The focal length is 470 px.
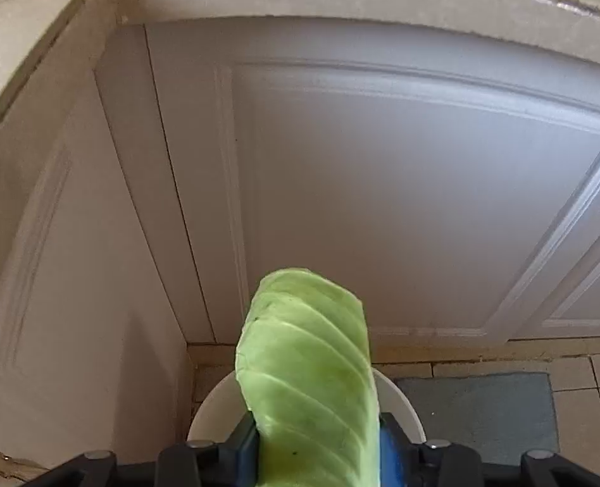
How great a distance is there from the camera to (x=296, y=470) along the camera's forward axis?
124 mm

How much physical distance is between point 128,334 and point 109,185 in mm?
180

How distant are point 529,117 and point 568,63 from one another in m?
0.080

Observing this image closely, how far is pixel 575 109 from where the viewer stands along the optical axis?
0.427m

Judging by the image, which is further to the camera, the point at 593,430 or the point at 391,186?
the point at 593,430

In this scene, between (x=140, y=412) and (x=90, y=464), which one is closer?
(x=90, y=464)

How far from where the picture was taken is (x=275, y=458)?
12.5 centimetres

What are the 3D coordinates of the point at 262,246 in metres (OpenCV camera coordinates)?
(-0.051, 0.004, 0.649)

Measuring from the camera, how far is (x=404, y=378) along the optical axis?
965mm

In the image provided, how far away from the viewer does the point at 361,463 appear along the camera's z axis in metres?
0.127

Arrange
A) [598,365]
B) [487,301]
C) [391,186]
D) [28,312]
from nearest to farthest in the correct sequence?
[28,312] → [391,186] → [487,301] → [598,365]

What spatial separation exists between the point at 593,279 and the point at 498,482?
777 mm

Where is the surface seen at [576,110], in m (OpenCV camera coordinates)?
(0.289, -0.152, 0.428)

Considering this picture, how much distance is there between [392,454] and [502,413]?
37.88 inches

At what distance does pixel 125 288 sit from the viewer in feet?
1.738

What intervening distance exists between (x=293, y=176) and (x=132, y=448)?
372 mm

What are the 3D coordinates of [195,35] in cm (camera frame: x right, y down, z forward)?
(-9.3, -18.7, 38.5)

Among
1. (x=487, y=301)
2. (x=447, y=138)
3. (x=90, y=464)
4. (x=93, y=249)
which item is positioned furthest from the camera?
(x=487, y=301)

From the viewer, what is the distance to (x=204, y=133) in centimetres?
48.4

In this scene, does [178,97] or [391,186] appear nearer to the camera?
[178,97]

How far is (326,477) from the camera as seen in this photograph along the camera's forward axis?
0.405 feet

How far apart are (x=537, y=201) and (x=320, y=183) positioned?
278 millimetres

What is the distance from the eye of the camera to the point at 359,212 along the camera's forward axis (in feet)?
1.921
